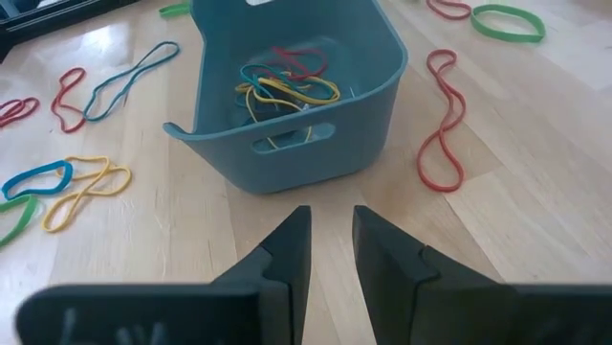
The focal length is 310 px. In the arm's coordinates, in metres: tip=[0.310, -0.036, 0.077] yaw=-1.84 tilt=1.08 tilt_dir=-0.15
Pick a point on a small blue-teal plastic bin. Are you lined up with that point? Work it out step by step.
Small blue-teal plastic bin: at (342, 28)
Going straight down, the gripper lands at: (357, 302)
Offset right in the picture ≈ 0.014 m (measured in the arm's xy plane; from this camera angle, the point appears left of the landing spot)
Offset up in the picture ≈ 0.242 m
Picture right, in the arm's axes = (cos(yaw), sin(yaw)) = (cos(-1.84), sin(-1.84)) = (-0.266, -0.964)
Picture up, in the arm's axes = (-sin(yaw), cos(yaw)) = (0.964, -0.266)
Move = offset right * picture right + offset up * picture up = 0.014 * (-0.266, -0.964) + 0.242 * (0.964, -0.266) = (0.230, -0.078) m
New position = tip + move = (0.310, -0.036) + (0.230, -0.078) = (0.540, -0.114) m
Distance to move = sqrt(0.230^2 + (-0.078)^2) = 0.243 m
Lined up (within 0.02 m)? 0.243 >= 0.02, so no
